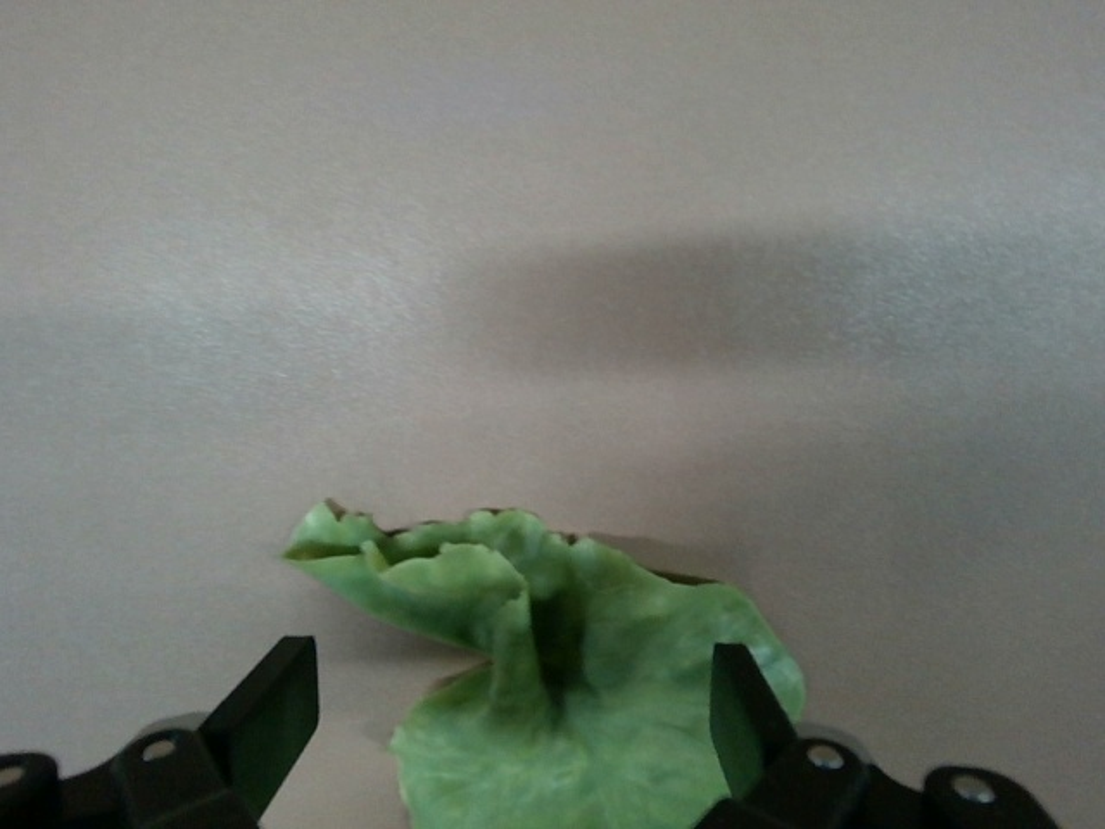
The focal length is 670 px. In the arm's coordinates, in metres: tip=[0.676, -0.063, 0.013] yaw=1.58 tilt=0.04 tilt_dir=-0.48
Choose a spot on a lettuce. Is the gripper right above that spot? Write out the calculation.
Lettuce: at (606, 708)
Where the gripper would land: (516, 670)
Error right in the image ≈ 0.023 m
Error up in the image ≈ -0.014 m
Image right, in the arm's axes = (cos(yaw), sin(yaw)) = (cos(1.58), sin(1.58)) = (-0.009, 1.000)
Image up, in the arm's axes = (-sin(yaw), cos(yaw)) = (-1.000, -0.009)
Move = error right × image right + error up × image up = 0.023 × (-0.009, 1.000) + (-0.014) × (-1.000, -0.009) = (0.014, 0.023) m
Goal = tip + move = (0.676, -0.063) + (0.014, 0.023) = (0.690, -0.040) m
Length of the move = √(0.014² + 0.023²) = 0.027 m
Lined up (within 0.02 m)? 0.027 ≥ 0.02, so no
